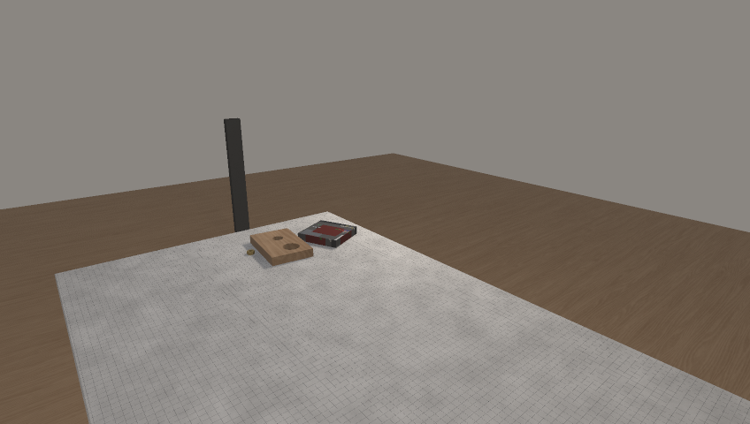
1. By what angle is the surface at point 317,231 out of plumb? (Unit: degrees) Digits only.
89
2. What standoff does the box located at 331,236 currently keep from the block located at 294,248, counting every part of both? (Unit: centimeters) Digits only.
0.9
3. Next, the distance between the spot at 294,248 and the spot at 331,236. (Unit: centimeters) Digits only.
10.3
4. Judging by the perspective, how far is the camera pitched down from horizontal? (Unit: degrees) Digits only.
18
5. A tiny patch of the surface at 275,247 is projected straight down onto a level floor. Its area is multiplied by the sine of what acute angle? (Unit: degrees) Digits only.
90
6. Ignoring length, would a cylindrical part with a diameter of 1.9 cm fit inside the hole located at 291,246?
yes
